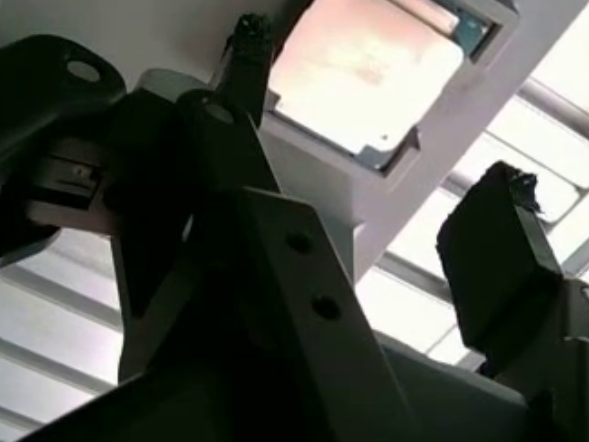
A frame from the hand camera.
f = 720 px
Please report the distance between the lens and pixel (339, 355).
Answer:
7.4 cm
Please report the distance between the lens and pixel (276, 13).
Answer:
19.9 cm
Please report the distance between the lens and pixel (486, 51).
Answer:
18.9 cm
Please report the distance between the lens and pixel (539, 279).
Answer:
12.4 cm
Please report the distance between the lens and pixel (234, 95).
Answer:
12.3 cm
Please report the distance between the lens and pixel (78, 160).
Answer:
10.2 cm
